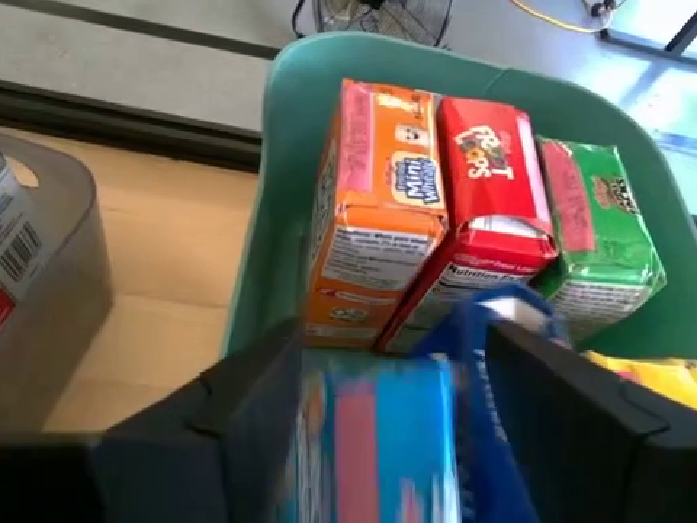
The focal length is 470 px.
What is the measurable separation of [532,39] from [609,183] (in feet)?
7.30

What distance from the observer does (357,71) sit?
223 millimetres

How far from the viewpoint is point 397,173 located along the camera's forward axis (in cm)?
16.7

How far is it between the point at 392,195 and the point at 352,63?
0.09 metres

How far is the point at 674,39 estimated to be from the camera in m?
2.23

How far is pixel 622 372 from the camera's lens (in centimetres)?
14.8

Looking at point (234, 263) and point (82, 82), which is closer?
point (234, 263)

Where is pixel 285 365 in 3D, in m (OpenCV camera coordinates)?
(-0.012, 0.019, 0.087)

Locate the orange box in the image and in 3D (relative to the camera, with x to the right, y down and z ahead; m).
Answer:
[379,204], at (0.011, -0.019, 0.159)

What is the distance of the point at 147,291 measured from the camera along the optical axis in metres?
0.26

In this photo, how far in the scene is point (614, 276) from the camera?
0.17m

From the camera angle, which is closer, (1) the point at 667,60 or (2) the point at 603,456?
(2) the point at 603,456

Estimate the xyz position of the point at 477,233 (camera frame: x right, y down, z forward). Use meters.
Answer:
(0.044, -0.010, 0.160)

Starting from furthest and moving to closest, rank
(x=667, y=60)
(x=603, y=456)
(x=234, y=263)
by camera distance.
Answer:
1. (x=667, y=60)
2. (x=234, y=263)
3. (x=603, y=456)

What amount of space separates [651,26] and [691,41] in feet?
0.75

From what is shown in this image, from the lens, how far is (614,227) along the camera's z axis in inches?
6.93

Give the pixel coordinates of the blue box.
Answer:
(386, 435)

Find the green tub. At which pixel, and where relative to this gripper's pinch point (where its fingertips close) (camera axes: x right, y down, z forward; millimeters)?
(285, 173), offset (-44, -62, 129)

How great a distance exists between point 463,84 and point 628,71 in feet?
7.76

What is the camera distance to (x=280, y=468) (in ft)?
0.29
